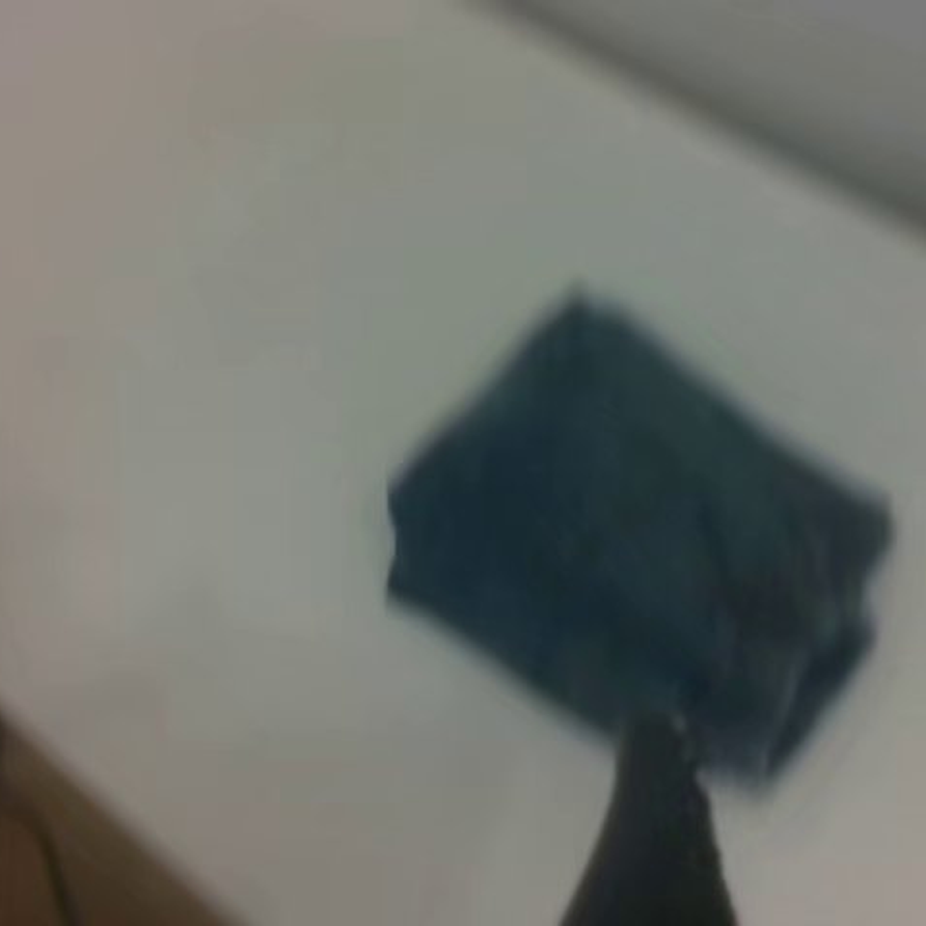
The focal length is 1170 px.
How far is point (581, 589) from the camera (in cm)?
64.4
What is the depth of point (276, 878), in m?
0.599
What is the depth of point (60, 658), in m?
0.660
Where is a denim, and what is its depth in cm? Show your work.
Position in the image: (614, 531)
Edge pixels: (460, 419), (837, 691)
Size in pixels = √((837 − 460)² + (691 − 419)²) = 465 px
Real size ≈ 25.9 cm
Distance from the camera = focal length × real size / size in pixels = 1170 × 25.9 / 465 = 65.2 cm
